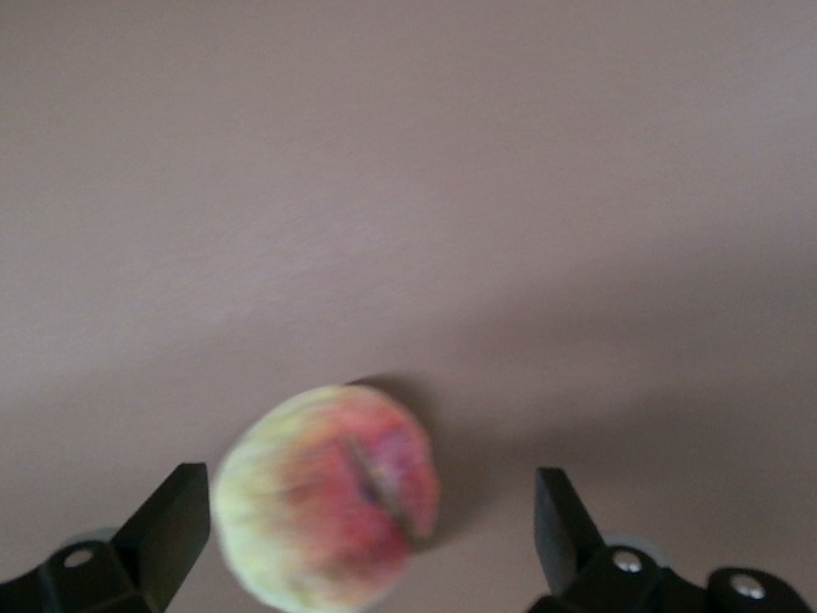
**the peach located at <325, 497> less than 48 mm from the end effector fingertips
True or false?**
true

